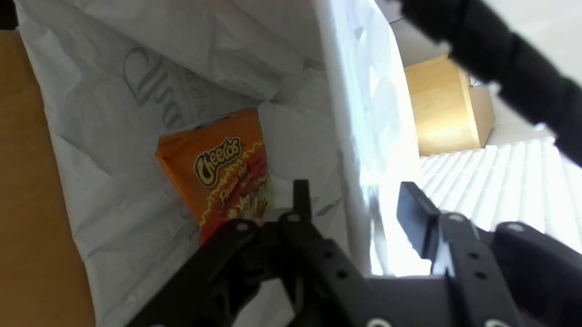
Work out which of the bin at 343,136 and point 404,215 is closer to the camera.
the bin at 343,136

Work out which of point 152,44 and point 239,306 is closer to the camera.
point 239,306

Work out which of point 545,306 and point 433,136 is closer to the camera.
point 545,306

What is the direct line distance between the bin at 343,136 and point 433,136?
164.1 centimetres

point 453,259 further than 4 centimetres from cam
yes

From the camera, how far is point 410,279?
9.5 centimetres

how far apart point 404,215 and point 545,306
6.2 centimetres

